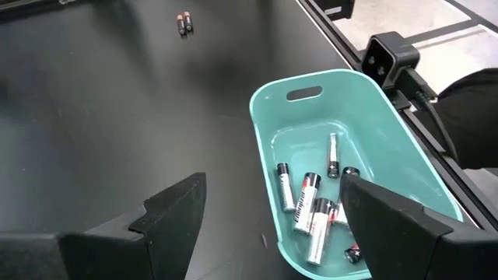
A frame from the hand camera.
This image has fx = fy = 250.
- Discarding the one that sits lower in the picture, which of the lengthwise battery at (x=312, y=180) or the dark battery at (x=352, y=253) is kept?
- The lengthwise battery.
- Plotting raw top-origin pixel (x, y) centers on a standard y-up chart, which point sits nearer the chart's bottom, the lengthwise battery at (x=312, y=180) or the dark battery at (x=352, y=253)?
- The lengthwise battery.
